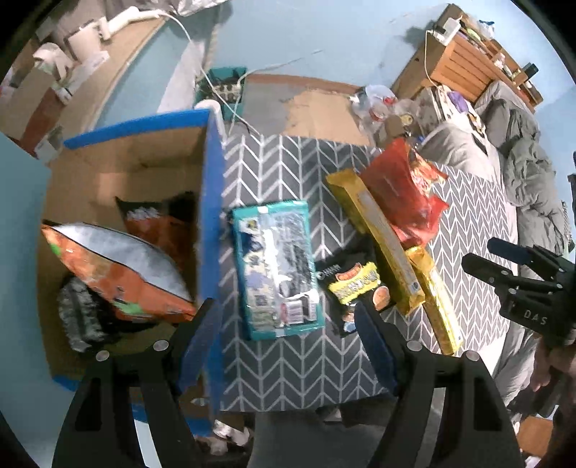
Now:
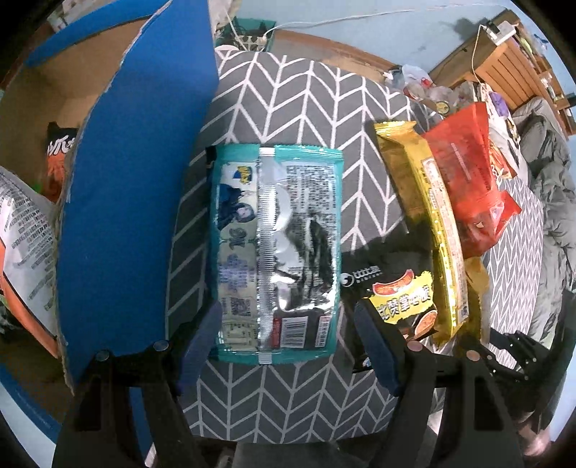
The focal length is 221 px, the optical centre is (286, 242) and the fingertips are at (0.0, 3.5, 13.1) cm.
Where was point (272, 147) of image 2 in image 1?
[265, 205]
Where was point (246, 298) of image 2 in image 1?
[264, 294]
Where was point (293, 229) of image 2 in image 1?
[284, 251]
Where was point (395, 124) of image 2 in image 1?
[338, 173]
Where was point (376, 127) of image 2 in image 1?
[327, 179]
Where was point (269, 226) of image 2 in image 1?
[270, 252]
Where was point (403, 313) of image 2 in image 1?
[360, 290]
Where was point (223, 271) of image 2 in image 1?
[248, 280]
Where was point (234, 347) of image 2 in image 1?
[260, 328]
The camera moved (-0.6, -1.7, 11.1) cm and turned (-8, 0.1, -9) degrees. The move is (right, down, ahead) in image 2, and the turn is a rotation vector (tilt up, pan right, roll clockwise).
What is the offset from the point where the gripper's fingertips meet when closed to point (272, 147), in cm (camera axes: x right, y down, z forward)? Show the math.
Match in image 1: (265, 205)
Lens distortion: too large to triangulate
Estimated depth ≈ 13.8 cm
Right of the camera ≈ -0.9 cm
Down from the camera ≈ -6.4 cm
From the fingertips = (right, down, depth) − fingertips = (-0.9, -6.4, 13.8) − (0.0, 3.5, 13.1) = (-0.9, -9.9, 0.7) cm
Between the fingers? no
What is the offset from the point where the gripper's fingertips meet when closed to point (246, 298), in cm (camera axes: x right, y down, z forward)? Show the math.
Match in image 1: (264, 294)
Lens distortion: small
Corrected for the turn = (264, 294) rotated by (8, -0.1, 9) degrees = (259, 258)
Parallax in y = 258 − 298 = -40 px
Pixels from centre = 258 − 242 = 16 px
Depth = (focal length × move down − pixels from centre × move ahead) ÷ parallax = (221 × (-1.7) − 16 × 11.1) ÷ (-40) = (-375.7 − 177.6) ÷ (-40) = -553.3 ÷ (-40) = 13.8 cm
Right of the camera = (x − centre x) × depth ÷ focal length = (246 − 286) × 13.8 ÷ 221 = -2.5 cm
Down from the camera = (y − centre y) × depth ÷ focal length = (298 − 242) × 13.8 ÷ 221 = 3.5 cm
From the fingertips = (right, down, depth) − fingertips = (-2.5, 3.5, 13.8) − (0.0, 3.5, 13.1) = (-2.5, 0.0, 0.7) cm
Between the fingers? maybe
